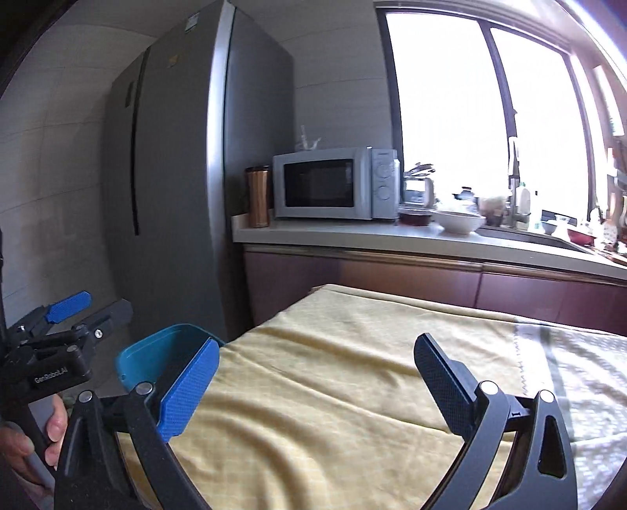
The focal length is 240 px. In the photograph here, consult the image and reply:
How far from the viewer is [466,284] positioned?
0.559 meters

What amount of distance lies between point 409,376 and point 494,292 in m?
0.497

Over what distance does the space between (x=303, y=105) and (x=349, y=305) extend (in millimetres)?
1164

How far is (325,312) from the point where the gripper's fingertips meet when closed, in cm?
24.8

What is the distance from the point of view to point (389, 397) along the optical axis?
206mm

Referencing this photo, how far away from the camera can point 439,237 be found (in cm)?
57.7

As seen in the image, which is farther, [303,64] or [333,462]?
[303,64]

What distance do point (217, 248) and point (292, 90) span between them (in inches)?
38.58

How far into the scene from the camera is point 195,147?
0.612 m

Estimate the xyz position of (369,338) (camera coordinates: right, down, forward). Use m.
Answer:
(0.071, 0.089, 0.305)

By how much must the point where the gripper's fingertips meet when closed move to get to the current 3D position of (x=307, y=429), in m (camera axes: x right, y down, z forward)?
(-0.008, 0.099, 0.045)

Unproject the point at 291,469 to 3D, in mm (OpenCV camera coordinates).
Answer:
(-19, 149, 135)

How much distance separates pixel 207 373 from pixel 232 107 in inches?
33.53

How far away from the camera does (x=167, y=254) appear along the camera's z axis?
0.782 metres

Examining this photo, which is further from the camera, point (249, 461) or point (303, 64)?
point (303, 64)

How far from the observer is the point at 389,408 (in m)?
0.192

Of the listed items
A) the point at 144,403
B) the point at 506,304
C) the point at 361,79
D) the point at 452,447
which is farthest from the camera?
the point at 361,79

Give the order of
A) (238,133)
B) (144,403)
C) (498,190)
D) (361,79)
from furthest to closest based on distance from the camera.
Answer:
(361,79)
(498,190)
(238,133)
(144,403)

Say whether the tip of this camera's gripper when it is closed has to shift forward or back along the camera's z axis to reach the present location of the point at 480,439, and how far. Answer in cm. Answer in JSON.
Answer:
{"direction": "back", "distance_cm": 8.9}

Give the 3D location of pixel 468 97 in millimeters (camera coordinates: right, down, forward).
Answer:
(841, -954, 856)

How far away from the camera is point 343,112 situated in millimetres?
1025

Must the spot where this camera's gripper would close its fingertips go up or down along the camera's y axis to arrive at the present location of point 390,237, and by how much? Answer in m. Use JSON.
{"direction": "up", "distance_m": 0.125}

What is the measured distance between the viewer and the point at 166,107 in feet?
1.992

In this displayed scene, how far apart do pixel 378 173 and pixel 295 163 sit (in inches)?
11.96

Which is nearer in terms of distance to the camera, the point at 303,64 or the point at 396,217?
the point at 396,217

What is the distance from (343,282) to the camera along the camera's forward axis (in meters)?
0.684

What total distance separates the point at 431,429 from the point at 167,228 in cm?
92.3
